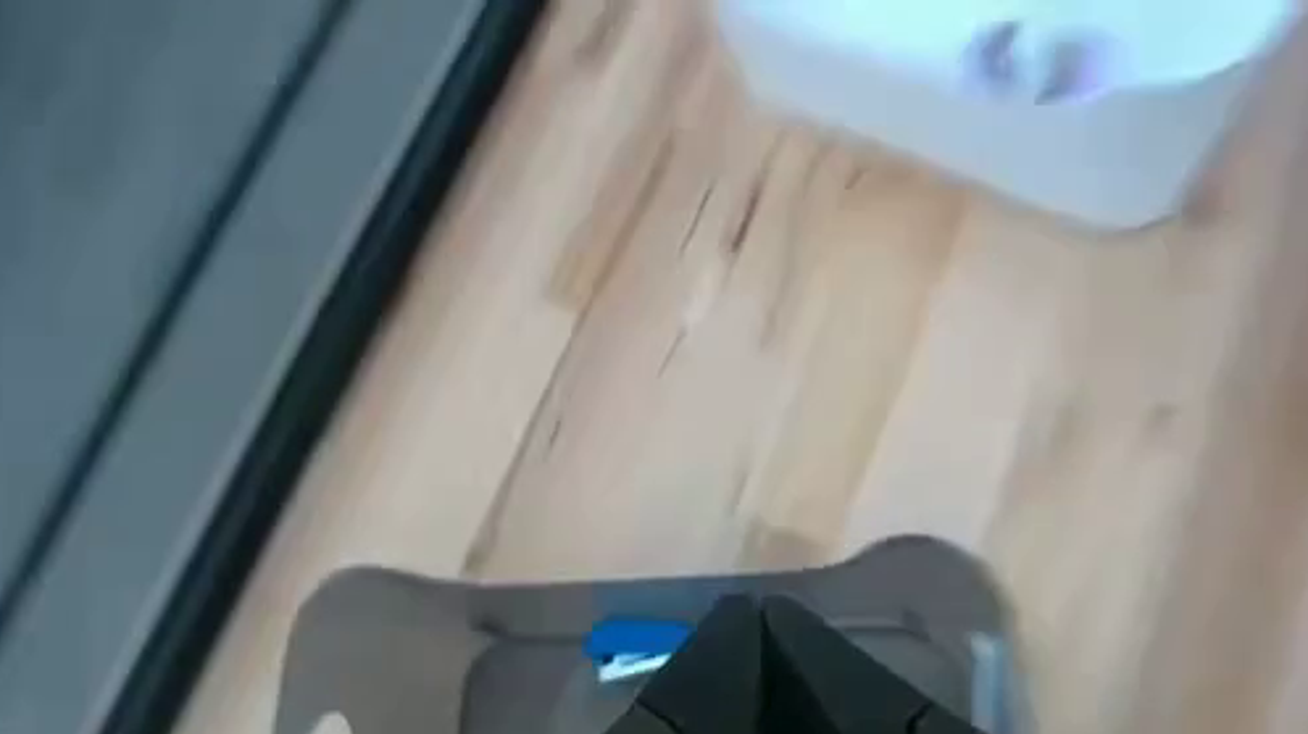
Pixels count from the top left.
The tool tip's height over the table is 17 cm.
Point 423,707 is 3 cm above the table.
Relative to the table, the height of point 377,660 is 6 cm.
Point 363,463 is 0 cm above the table.
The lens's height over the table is 28 cm.
